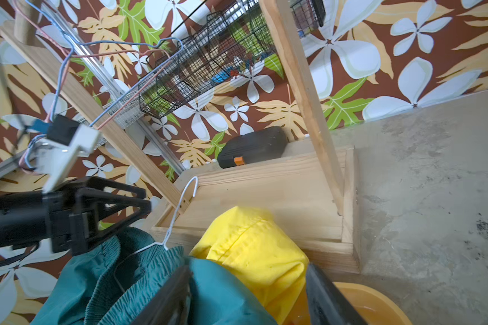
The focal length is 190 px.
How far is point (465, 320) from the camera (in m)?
0.20
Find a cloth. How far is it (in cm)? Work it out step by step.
Position in the image: (244, 242)
Edges: (213, 221), (301, 289)
Size in the image = √((301 − 213)² + (289 − 221)²) = 111 px
Real size ≈ 14.3 cm
Distance from the camera = focal length × real size ÷ size in the image = 190 × 14.3 ÷ 111 = 24.5 cm
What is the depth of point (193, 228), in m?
0.56
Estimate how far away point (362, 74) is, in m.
0.49
